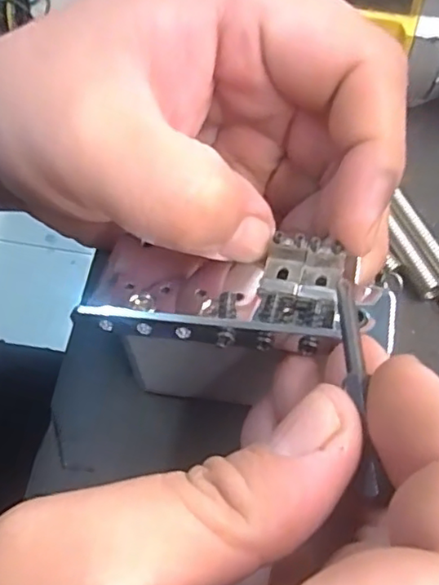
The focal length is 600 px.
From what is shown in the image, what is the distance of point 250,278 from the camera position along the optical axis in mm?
177

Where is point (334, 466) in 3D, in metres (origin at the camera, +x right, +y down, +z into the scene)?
(0.020, 0.031, 0.103)

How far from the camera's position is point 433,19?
0.21 metres

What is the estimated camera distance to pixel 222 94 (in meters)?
0.18

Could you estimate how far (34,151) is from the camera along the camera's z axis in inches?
6.18

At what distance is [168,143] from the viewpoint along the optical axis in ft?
0.49

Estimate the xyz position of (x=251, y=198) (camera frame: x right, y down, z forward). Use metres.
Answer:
(0.008, -0.023, 0.162)

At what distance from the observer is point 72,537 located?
9.4 centimetres

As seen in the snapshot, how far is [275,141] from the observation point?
0.19m

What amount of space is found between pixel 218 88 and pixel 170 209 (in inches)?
1.83

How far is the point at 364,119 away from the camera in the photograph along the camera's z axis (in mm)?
154

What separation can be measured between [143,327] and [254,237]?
40 mm

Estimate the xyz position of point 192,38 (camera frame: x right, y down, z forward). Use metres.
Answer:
(-0.007, -0.061, 0.159)

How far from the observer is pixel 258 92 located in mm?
169
